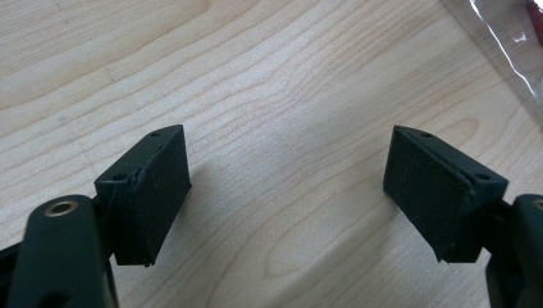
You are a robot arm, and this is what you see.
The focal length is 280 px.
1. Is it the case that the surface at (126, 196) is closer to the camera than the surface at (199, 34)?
Yes.
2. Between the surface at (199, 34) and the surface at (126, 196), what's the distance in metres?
0.097 meters.
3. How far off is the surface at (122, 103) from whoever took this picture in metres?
0.115 meters.
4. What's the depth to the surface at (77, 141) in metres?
0.107 meters.
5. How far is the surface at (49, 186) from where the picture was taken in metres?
0.100 meters.
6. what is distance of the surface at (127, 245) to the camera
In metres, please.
0.066 meters.
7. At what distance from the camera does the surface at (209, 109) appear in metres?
0.115 meters.
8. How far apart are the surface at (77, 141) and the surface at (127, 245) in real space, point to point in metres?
0.064 meters.
